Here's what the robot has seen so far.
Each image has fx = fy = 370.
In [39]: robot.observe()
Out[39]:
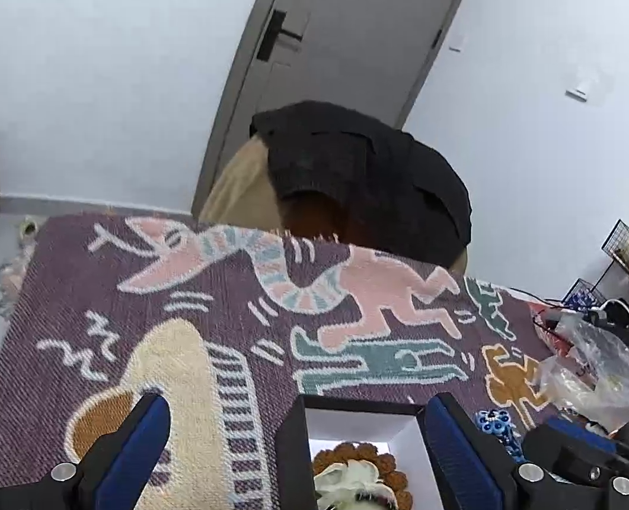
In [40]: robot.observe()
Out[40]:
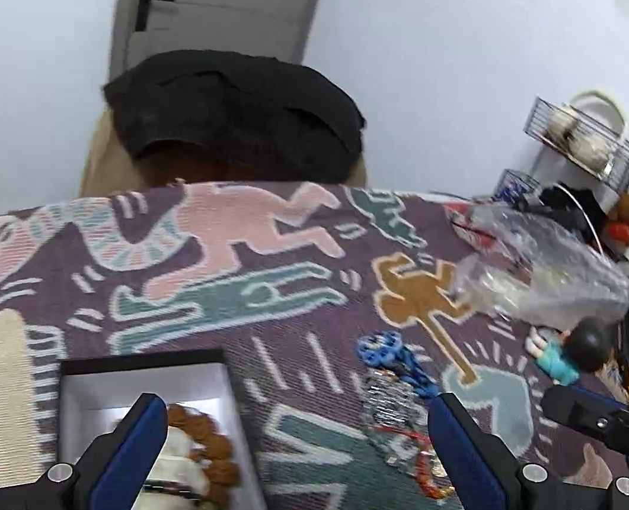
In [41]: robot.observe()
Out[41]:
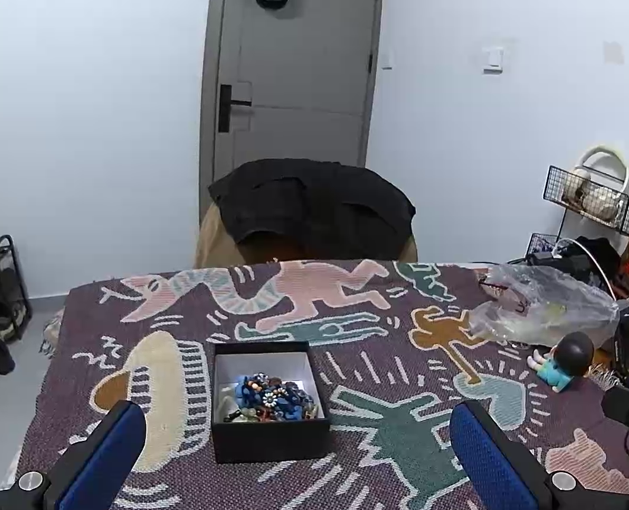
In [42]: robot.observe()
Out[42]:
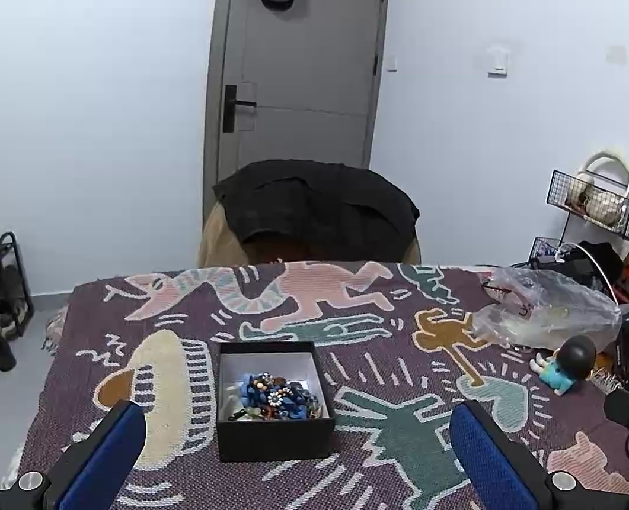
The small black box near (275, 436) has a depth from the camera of 0.286 m.
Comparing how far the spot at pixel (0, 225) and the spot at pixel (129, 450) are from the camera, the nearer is the spot at pixel (129, 450).
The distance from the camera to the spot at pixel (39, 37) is 1.106 m.
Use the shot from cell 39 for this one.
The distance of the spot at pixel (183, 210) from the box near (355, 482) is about 1.685 m.
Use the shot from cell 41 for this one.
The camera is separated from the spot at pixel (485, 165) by 1.202 m.
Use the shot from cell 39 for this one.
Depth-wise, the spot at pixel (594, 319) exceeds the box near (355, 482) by 0.316 m.
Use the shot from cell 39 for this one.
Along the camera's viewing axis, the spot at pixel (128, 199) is 1.568 m out.
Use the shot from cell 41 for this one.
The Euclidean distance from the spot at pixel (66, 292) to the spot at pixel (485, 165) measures 2.062 m.
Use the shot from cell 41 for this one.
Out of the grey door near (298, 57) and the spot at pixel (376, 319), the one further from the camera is the grey door near (298, 57).
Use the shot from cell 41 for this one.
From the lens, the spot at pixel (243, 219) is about 0.762 m away.
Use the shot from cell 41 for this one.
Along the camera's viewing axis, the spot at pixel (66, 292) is 1.635 m out.
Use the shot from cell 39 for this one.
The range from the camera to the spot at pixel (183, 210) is 1.706 m.
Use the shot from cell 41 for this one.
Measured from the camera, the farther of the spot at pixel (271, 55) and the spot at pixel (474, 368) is the spot at pixel (271, 55).
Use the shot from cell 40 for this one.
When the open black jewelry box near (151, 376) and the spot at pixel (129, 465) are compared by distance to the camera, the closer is the spot at pixel (129, 465).
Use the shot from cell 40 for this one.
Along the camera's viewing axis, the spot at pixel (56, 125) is 1.188 m out.
